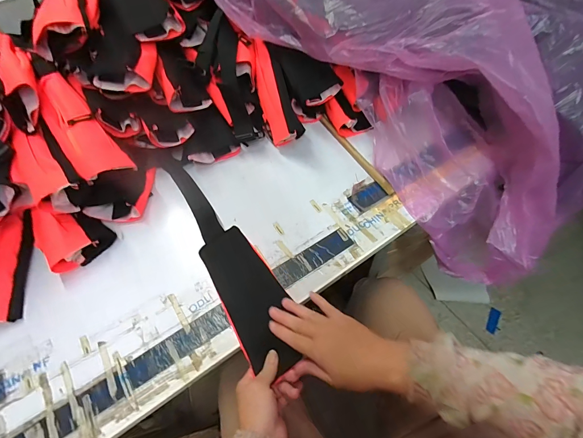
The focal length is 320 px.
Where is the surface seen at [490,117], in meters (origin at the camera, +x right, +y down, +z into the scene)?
(0.369, -0.189, 0.586)

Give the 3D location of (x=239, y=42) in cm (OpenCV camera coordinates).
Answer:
(-9.9, -33.6, 60.3)

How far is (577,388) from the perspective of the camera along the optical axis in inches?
11.40

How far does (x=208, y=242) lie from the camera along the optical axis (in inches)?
20.34

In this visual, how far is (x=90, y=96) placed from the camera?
550 millimetres

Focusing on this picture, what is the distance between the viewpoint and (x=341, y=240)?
1.778 ft

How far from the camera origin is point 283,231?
1.827 feet

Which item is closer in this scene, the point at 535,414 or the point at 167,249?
the point at 535,414

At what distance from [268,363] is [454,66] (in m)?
0.495

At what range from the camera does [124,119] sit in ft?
1.886

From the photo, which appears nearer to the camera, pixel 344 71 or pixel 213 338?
pixel 213 338

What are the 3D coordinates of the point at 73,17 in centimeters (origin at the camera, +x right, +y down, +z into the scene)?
(-35.9, -33.0, 51.8)

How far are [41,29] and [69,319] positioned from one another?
47.5cm

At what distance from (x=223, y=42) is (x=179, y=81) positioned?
111 millimetres

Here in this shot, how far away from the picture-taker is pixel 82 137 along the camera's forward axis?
20.59 inches

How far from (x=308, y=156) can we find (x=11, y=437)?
0.622 m

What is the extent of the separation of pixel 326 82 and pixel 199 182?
31.8 centimetres

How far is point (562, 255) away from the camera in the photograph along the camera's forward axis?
128.2cm

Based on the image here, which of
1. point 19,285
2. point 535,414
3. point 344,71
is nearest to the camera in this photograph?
point 535,414

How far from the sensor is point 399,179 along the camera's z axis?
1.914 feet

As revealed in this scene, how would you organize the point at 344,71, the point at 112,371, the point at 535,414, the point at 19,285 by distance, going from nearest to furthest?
1. the point at 535,414
2. the point at 112,371
3. the point at 19,285
4. the point at 344,71

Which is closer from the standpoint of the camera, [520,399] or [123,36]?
[520,399]

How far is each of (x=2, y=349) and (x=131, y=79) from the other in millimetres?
467
